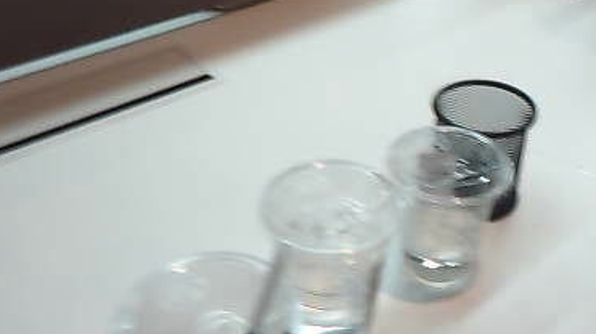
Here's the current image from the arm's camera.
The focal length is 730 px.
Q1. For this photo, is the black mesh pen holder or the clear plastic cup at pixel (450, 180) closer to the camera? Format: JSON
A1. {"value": "clear plastic cup"}

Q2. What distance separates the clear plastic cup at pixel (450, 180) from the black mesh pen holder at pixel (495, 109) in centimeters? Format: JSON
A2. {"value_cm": 14.6}

